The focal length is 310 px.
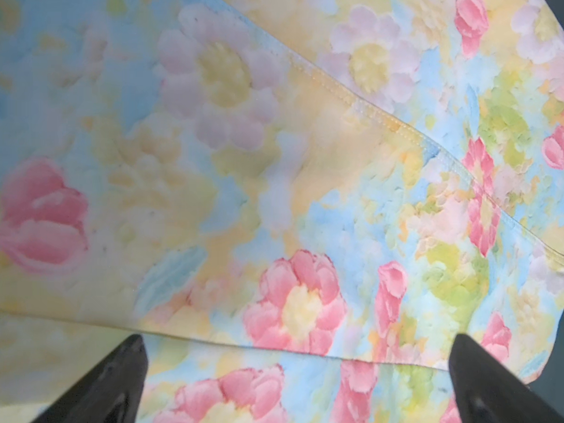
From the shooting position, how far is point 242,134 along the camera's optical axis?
136 mm

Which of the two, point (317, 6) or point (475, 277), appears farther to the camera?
point (475, 277)

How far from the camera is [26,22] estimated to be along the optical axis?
0.355 feet

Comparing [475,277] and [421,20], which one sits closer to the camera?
[421,20]

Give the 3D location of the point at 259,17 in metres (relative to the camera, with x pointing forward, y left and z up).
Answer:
(0.130, 0.010, 0.079)

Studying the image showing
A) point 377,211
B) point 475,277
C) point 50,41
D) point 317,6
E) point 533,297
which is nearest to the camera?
point 50,41

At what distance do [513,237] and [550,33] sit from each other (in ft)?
0.423

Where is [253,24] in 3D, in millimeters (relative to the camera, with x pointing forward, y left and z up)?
(130, 12, 76)

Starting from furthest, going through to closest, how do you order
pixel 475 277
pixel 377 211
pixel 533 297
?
pixel 533 297 → pixel 475 277 → pixel 377 211

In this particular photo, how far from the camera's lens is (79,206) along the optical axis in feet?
0.393

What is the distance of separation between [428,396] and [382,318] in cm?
6.7

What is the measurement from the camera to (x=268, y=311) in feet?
0.457

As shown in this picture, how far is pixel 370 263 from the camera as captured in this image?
0.164m

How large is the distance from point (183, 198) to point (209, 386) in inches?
2.80

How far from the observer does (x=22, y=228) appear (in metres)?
0.115

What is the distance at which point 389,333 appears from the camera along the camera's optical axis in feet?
0.570

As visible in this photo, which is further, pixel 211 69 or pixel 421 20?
pixel 421 20

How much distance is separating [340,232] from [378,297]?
40 millimetres

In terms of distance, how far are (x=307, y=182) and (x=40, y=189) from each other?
103 millimetres

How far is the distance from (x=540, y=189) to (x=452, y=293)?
10.0 centimetres

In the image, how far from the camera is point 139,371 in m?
0.100

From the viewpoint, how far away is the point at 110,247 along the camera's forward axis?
0.401 ft

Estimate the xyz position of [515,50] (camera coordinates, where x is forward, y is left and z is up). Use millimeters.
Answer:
(183, -149, 96)
